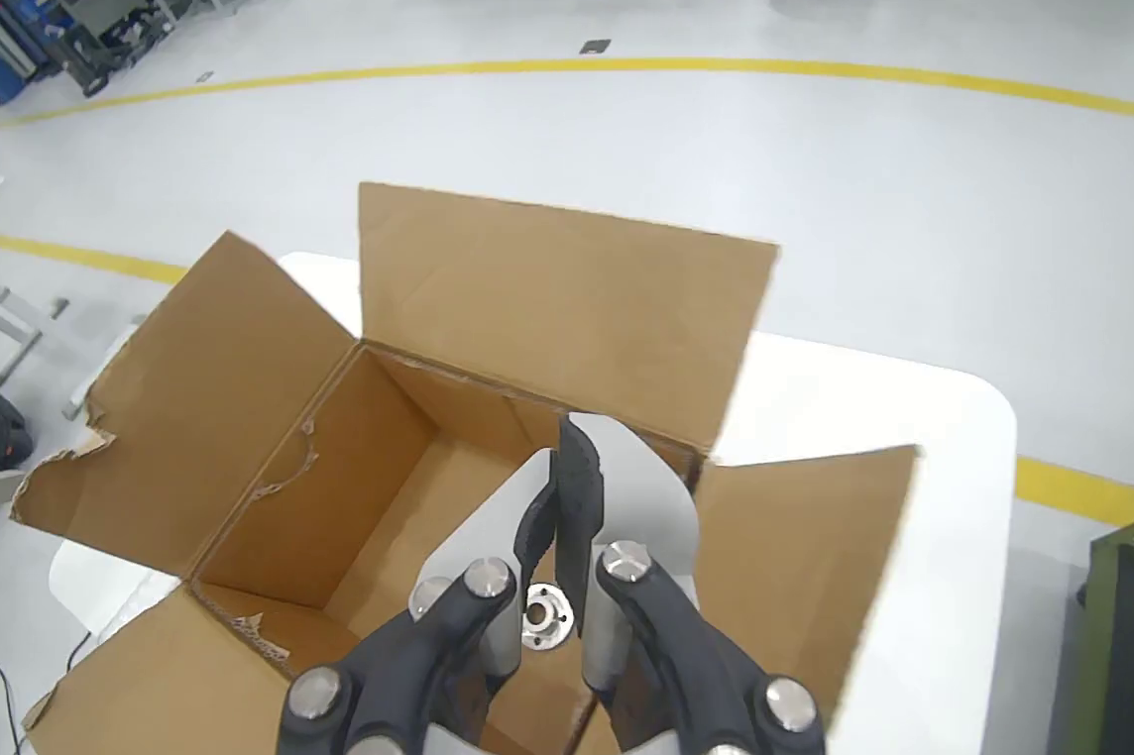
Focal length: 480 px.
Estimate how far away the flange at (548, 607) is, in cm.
41.5
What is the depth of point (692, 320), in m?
0.261
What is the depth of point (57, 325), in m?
1.870
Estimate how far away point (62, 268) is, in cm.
206.2
